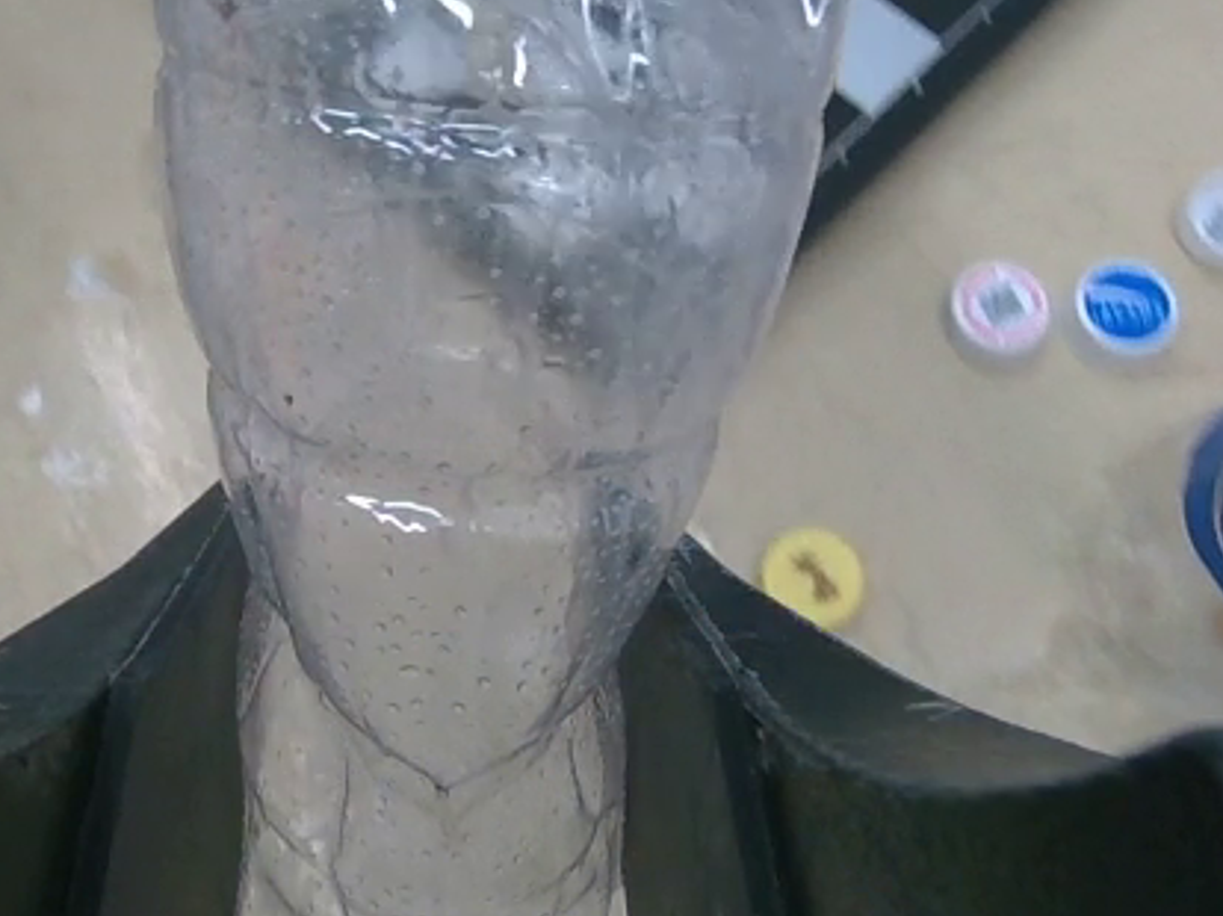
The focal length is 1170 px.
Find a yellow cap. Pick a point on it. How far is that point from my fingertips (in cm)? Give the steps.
Where the fingertips would meet: at (432, 506), depth: about 14.9 cm
Yellow cap: at (810, 568), depth: about 34.4 cm
Ahead = object depth - fingertip depth = 34.4 - 14.9 = 19.5 cm
Right of the fingertips: about 11.1 cm
Down from the fingertips: about 4.2 cm
Straight-line distance = sqrt(ahead^2 + right^2 + down^2) = sqrt(19.5^2 + 11.1^2 + 4.2^2) = 22.8 cm
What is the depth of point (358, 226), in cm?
7.9
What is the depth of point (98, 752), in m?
0.07
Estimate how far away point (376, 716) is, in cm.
9.2
